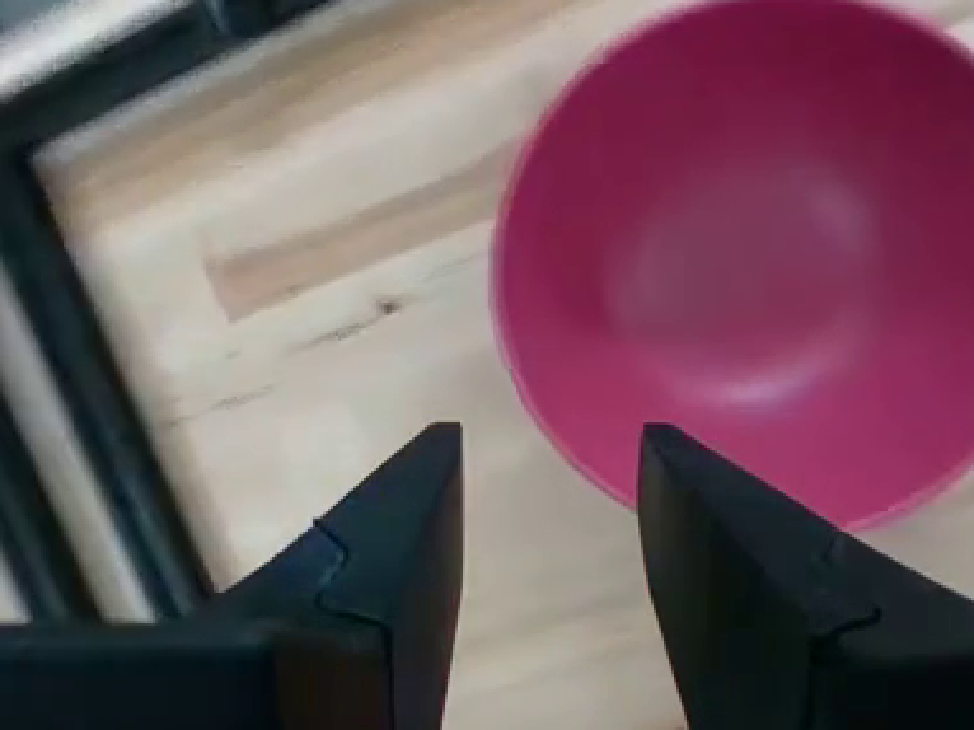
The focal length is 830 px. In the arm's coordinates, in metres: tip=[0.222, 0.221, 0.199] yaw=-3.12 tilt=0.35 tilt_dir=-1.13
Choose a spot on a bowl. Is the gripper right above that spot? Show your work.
Bowl: at (781, 237)
Going straight down, the gripper lands at: (594, 368)
Gap right in the image ≈ 0.063 m
Gap up in the image ≈ 0.043 m
Image right, in the arm's axes = (cos(yaw), sin(yaw)) = (cos(-3.12), sin(-3.12)) = (-1.000, -0.022)
Image up, in the arm's axes = (-sin(yaw), cos(yaw)) = (0.022, -1.000)
Move = gap right · image right + gap up · image up = 0.063 · (-1.000, -0.022) + 0.043 · (0.022, -1.000) = (-0.062, -0.044) m
Target = tip + move = (0.222, 0.221) + (-0.062, -0.044) = (0.160, 0.177) m
Length of the move = √((-0.062)² + (-0.044)²) = 0.076 m
Lined up (within 0.02 m)? 0.076 ≥ 0.02, so no
